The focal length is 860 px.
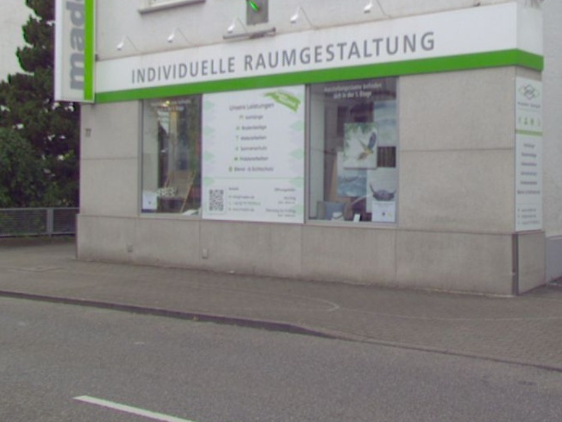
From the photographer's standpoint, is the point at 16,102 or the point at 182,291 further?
the point at 16,102

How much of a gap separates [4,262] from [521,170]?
434 inches

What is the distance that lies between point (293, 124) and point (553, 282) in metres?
4.64

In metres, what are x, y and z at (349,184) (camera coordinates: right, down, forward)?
(1.10, -0.41, 13.55)

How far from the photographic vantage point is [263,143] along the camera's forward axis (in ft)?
46.4

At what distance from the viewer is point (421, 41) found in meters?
12.0

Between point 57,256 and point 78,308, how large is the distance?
7.21 meters

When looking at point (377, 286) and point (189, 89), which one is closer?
point (377, 286)

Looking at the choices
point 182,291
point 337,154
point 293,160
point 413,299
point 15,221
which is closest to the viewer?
point 413,299

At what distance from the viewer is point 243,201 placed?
47.6 ft

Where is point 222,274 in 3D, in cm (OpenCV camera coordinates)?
(-94, 103, 1447)

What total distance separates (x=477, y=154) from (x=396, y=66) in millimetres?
1810

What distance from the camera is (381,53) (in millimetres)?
12529

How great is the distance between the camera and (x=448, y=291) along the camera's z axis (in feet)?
38.8

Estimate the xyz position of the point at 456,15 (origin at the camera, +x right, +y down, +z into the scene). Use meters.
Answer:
(2.43, -2.61, 11.67)

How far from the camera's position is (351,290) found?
12.5 m

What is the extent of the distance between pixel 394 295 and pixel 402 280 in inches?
24.1

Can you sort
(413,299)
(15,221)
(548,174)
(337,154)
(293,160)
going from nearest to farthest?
(413,299)
(548,174)
(293,160)
(337,154)
(15,221)

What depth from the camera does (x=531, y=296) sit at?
36.5 ft

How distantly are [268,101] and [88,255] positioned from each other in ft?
18.4

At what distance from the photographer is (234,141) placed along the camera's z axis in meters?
14.6

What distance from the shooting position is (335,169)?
14444mm
